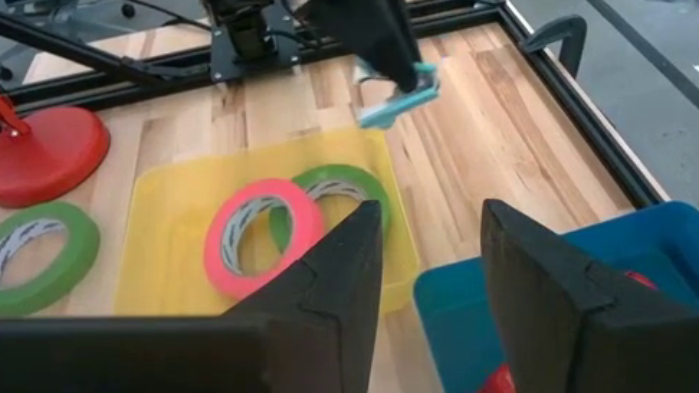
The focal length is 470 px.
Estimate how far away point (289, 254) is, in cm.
42.0
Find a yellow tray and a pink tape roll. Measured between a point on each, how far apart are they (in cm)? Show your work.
Yellow tray: pixel (183, 189), depth ≈ 49.7 cm
Pink tape roll: pixel (269, 193), depth ≈ 45.9 cm
Difference in the image plane ≈ 10.3 cm
Depth difference = 49.7 − 45.9 = 3.8 cm
Total distance = √(difference in the image plane² + depth difference²) = √(10.3² + 3.8²) = 11.0 cm
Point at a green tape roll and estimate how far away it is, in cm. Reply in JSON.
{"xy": [55, 216], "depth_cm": 50.2}
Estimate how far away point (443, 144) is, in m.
0.555
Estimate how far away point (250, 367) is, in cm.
3.5
